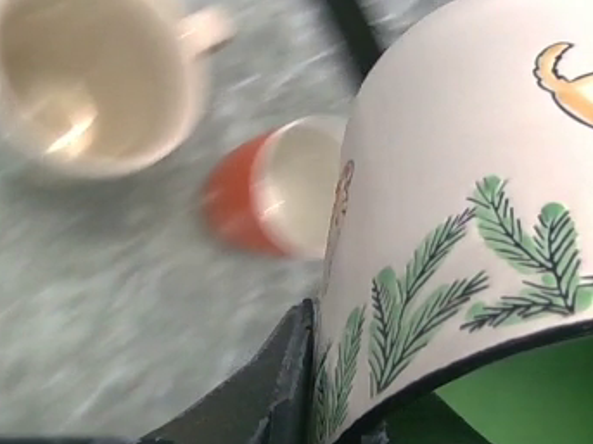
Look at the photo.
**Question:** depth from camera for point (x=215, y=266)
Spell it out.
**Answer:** nineteen inches

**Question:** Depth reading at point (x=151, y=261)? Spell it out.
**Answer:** eighteen inches

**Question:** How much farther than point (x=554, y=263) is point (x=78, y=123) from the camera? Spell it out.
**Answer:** fourteen inches

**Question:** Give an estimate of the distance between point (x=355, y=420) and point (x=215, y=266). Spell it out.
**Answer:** sixteen inches

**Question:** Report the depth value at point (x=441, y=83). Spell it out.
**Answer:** five inches

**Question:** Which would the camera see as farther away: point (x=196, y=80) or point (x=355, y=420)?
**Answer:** point (x=196, y=80)

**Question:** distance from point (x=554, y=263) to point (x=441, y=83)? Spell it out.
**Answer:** two inches

